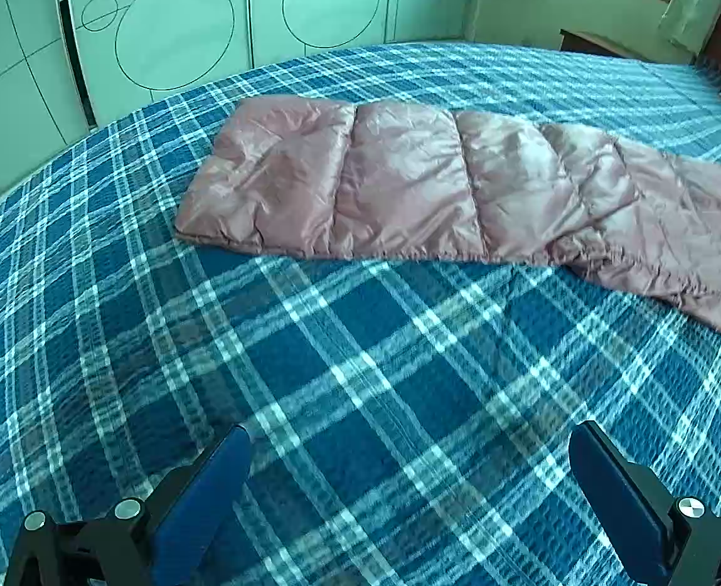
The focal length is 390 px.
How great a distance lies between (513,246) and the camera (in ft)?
0.487

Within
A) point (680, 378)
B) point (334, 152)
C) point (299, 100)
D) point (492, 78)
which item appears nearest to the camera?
point (680, 378)

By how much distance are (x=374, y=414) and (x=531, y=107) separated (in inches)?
11.37

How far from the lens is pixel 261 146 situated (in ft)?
0.610

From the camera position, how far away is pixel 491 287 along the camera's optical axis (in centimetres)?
15.2

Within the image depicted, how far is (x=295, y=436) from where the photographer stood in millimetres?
116

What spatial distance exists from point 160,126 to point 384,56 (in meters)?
0.223

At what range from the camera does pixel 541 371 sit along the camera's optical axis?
0.129 metres

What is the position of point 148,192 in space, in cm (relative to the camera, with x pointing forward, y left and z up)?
(19.7, 12.5, 5.9)

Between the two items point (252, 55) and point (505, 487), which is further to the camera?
point (252, 55)

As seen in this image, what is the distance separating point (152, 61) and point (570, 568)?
190.0 cm

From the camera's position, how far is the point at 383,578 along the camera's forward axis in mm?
89

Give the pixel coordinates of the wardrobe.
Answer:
(172, 20)

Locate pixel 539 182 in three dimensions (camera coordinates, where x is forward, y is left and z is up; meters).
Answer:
(0.172, -0.086, 0.056)

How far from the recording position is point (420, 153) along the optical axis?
18.3cm

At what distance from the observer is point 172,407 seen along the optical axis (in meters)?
0.121

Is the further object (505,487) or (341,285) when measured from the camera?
(341,285)

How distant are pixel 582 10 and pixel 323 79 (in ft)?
6.190
